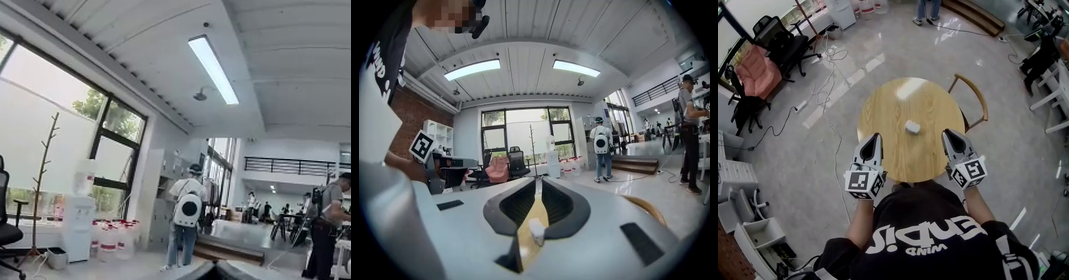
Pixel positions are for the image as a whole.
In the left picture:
Could you estimate how far pixel (182, 138) is from the camera? Round it. Answer: About 4.3 m
Could you estimate how far pixel (101, 157) is from the camera? Round it. Answer: About 2.9 m
Could you estimate how far pixel (112, 89) is from the camera? Round it. Answer: About 3.0 m
Could you estimate how far pixel (276, 147) is from the camera? Round it. Answer: About 4.2 m
